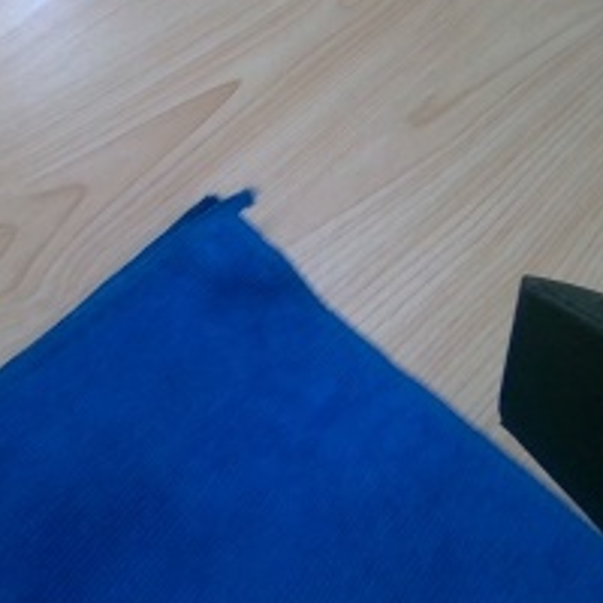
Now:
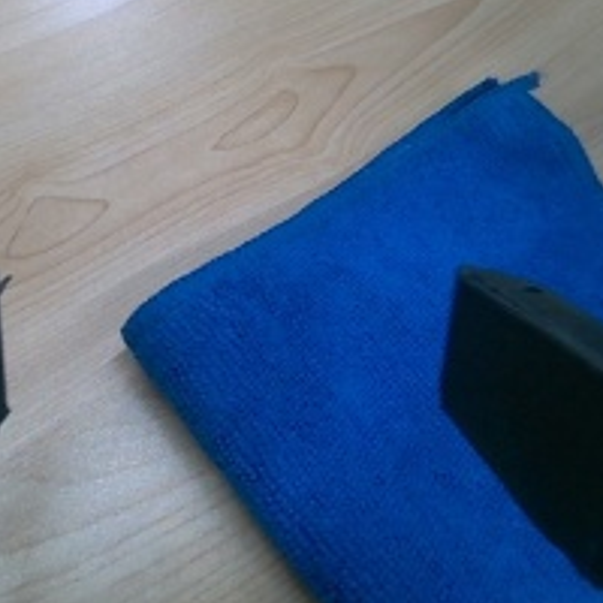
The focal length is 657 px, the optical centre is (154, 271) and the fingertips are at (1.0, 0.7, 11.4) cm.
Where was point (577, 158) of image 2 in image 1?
[292, 282]
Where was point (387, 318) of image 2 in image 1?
[59, 504]
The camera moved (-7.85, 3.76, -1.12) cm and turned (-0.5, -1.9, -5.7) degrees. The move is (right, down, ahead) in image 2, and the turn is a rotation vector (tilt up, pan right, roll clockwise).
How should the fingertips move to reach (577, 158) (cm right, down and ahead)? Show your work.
Match in image 1: (292, 282)
Lens distortion: small
With the camera's turn undone = (292, 282) rotated by (0.5, 1.9, 5.7) degrees = (313, 291)
Disparity in x = 313 - 577 = -264 px
Pixels from centre = 313 - 154 = 159 px
Depth = (focal length * move right - pixels from centre * move ahead) / disparity = (657 * (-7.85) - 159 * (-1.12)) / (-264) = (-5157.45 - (-178.08)) / (-264) = -4979.37 / (-264) = 18.9 cm
Right of the camera = (x - centre x) * depth / focal length = (577 - 154) * 18.9 / 657 = 12.2 cm
Down from the camera = (y - centre y) * depth / focal length = (158 - 271) * 18.9 / 657 = -3.3 cm
Offset = (right, down, depth) - fingertips = (12.2, -3.3, 18.9) - (1.0, 0.7, 11.4) = (11.2, -4.0, 7.5) cm
Between the fingers? no
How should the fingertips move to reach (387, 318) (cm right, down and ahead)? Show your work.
Match in image 1: (59, 504)
Lens distortion: small
With the camera's turn undone = (59, 504) rotated by (0.5, 1.9, 5.7) degrees = (59, 487)
Disparity in x = 59 - 387 = -328 px
Pixels from centre = 59 - 154 = -95 px
Depth = (focal length * move right - pixels from centre * move ahead) / disparity = (657 * (-7.85) - (-95) * (-1.12)) / (-328) = (-5157.45 - 106.4) / (-328) = -5263.85 / (-328) = 16.0 cm
Right of the camera = (x - centre x) * depth / focal length = (387 - 154) * 16.0 / 657 = 5.7 cm
Down from the camera = (y - centre y) * depth / focal length = (318 - 271) * 16.0 / 657 = 1.1 cm
Offset = (right, down, depth) - fingertips = (5.7, 1.1, 16.0) - (1.0, 0.7, 11.4) = (4.7, 0.4, 4.6) cm
Between the fingers? no
